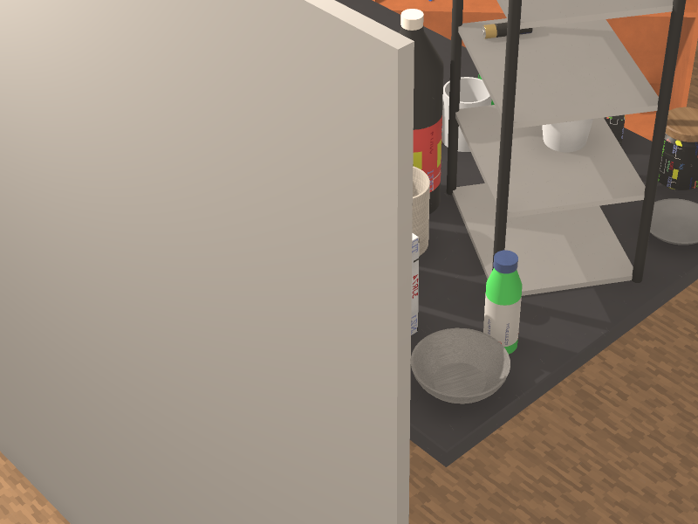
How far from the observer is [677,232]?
1.900m

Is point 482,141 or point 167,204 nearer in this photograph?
point 167,204

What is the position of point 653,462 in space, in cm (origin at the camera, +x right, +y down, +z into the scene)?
(62.2, 40.8, 271.3)

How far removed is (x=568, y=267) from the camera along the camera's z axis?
6.034ft

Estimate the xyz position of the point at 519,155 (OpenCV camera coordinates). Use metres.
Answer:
(0.232, -0.144, 1.808)

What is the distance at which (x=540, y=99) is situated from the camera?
65.48 inches

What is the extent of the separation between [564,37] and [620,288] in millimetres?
347

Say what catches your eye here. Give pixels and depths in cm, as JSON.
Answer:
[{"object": "bowl", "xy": [675, 221], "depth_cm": 192.0}]

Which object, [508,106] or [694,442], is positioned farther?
[694,442]

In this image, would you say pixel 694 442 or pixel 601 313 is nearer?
pixel 601 313

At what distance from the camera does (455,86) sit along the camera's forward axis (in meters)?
1.866

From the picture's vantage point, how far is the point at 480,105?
2.021 metres

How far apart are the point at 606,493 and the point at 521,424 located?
0.798ft

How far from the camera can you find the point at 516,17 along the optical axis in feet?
4.990

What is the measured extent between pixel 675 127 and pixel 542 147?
0.779ft

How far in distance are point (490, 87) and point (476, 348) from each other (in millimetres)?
331

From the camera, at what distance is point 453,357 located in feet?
5.600

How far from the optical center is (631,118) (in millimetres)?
3091
